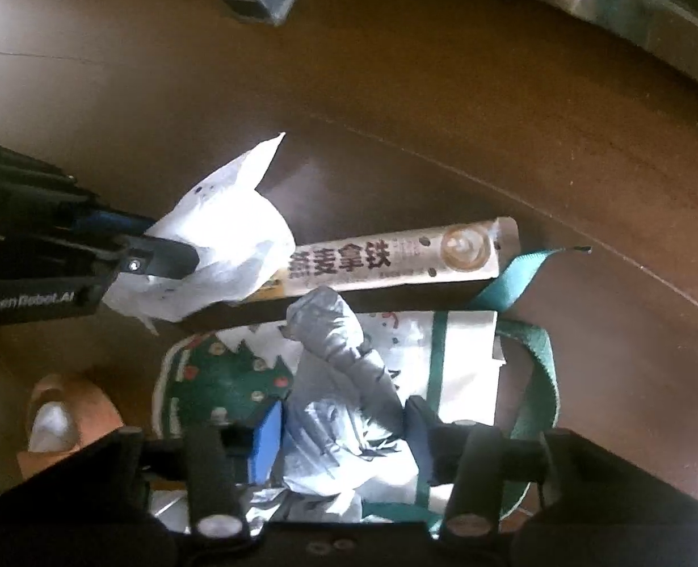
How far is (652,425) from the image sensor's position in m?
0.175

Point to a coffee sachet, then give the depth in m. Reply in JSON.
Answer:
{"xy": [401, 258], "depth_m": 0.203}

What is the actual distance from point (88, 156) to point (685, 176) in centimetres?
40.1

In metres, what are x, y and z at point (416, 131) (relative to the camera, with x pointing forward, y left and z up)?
(0.211, -0.035, 0.080)

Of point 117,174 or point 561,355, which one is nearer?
point 561,355

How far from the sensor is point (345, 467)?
0.410 feet

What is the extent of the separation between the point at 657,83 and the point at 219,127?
0.863ft

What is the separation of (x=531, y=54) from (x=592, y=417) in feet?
0.640

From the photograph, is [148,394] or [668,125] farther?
[148,394]

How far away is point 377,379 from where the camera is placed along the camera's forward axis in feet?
0.440

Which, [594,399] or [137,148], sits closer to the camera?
[594,399]

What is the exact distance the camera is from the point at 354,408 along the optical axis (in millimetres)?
129

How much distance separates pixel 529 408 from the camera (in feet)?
0.631

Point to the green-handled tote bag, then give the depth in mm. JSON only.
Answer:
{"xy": [463, 352], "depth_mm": 184}

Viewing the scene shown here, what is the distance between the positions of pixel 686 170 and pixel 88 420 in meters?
0.410

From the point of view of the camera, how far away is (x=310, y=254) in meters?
0.216

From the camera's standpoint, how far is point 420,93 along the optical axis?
8.22 inches

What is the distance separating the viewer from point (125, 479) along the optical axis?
6.4 centimetres

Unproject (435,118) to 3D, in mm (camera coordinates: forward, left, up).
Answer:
(207, -45, 87)
